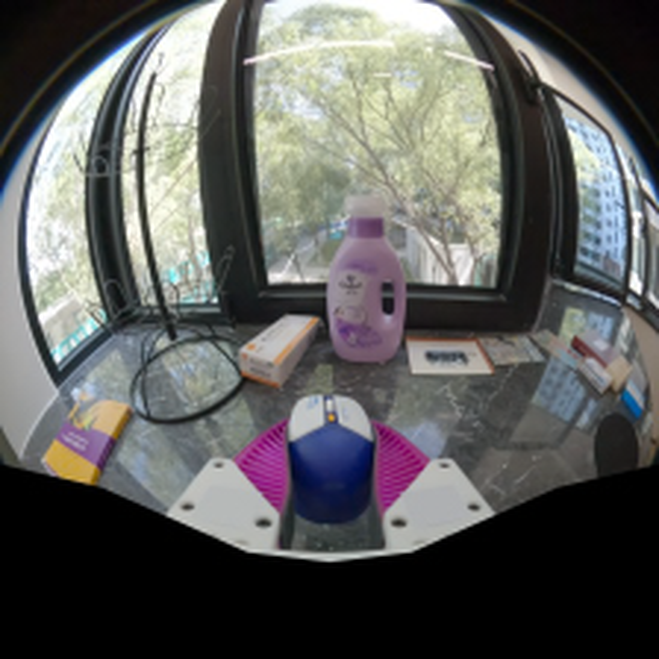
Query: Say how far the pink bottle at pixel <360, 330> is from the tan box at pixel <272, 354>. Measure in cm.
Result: Looks like 14.5 cm.
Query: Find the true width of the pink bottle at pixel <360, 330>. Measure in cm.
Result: 11.5 cm or so.
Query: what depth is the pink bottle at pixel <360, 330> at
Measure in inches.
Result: The depth is 16.4 in.
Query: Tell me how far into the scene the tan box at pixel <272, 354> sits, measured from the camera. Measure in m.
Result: Its depth is about 0.389 m.
